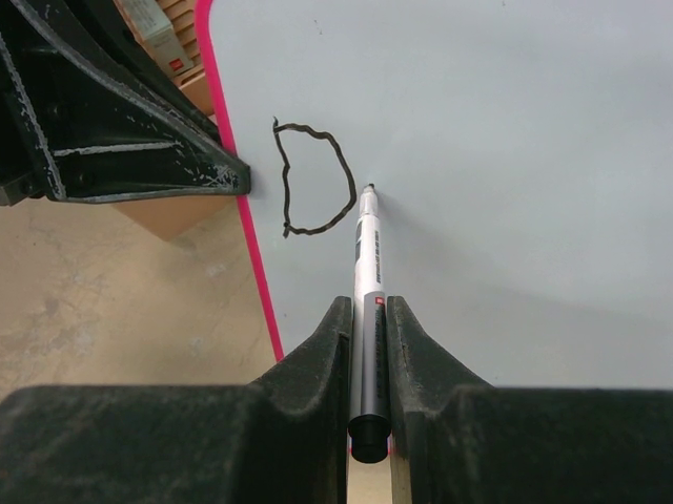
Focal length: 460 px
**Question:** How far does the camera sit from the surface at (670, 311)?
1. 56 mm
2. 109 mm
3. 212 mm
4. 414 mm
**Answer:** 3

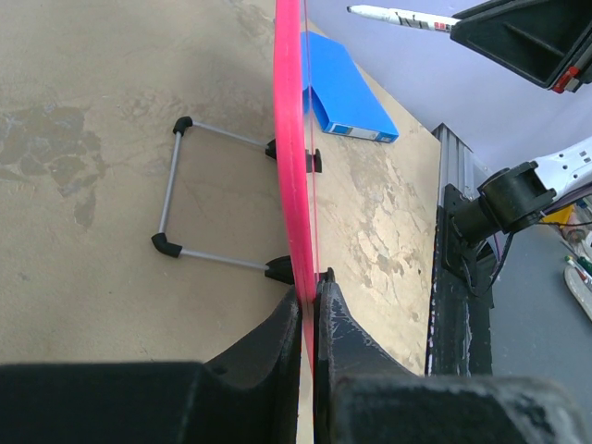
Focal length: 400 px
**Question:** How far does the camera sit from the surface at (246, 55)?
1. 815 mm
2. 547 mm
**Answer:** 2

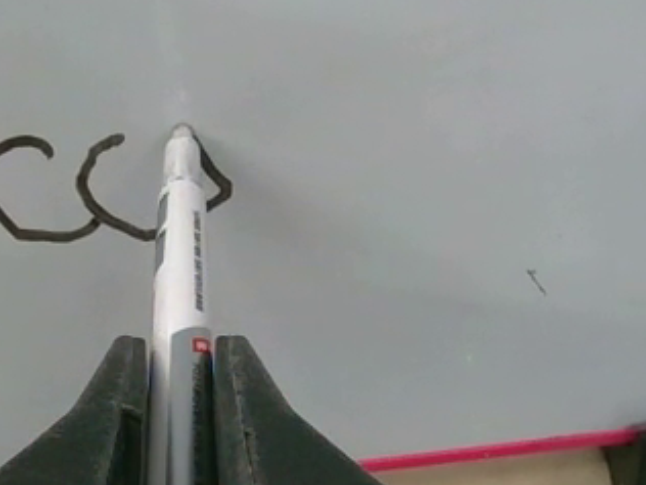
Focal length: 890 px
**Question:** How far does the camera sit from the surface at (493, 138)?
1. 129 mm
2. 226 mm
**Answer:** 2

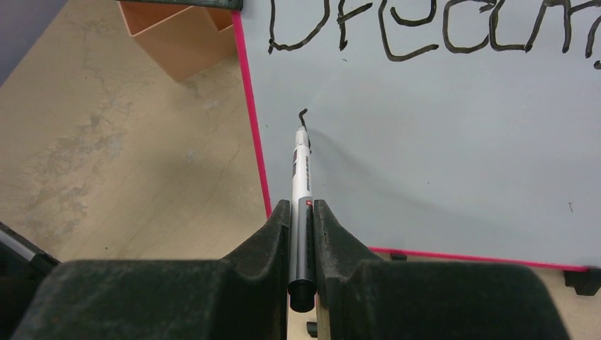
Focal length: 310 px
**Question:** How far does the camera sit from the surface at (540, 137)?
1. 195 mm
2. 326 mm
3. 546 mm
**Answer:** 1

